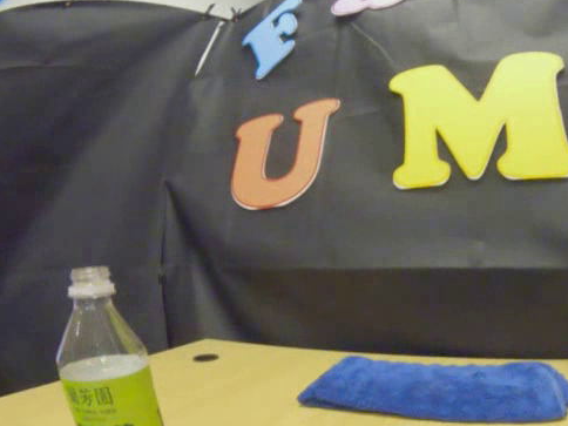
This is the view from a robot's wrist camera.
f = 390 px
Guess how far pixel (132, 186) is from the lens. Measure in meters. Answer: Approximately 1.087 m
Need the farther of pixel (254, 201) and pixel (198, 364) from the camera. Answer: Pixel (254, 201)
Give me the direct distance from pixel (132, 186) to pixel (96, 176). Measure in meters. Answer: Approximately 0.120 m
